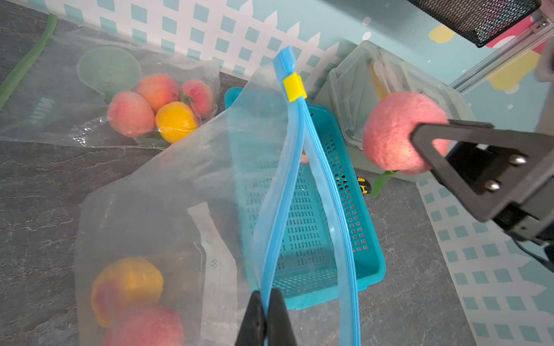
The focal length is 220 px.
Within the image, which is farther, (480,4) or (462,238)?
(462,238)

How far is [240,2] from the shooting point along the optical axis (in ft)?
1.572

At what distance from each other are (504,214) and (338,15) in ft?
1.715

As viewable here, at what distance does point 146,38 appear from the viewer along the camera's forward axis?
506mm

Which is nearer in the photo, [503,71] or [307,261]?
[307,261]

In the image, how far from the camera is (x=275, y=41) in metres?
0.566

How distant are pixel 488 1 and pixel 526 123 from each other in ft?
1.401

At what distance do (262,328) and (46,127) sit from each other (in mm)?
451

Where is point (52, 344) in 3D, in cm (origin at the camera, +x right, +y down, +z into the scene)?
(-26.3, 18.8, 24.4)

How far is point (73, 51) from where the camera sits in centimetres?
39.8

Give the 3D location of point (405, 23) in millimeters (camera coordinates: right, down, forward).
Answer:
(319, -350, 584)

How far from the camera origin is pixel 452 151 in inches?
8.03

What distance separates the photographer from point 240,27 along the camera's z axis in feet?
1.716

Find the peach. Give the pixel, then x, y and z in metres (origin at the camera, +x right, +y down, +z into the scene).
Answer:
(392, 129), at (0.100, -0.035, 0.201)

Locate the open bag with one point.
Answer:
[164,198]

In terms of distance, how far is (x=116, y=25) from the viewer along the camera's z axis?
476mm

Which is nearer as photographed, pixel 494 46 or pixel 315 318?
pixel 315 318

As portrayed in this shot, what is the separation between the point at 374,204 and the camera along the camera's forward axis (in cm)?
62.7

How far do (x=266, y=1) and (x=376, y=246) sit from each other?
1.698 ft
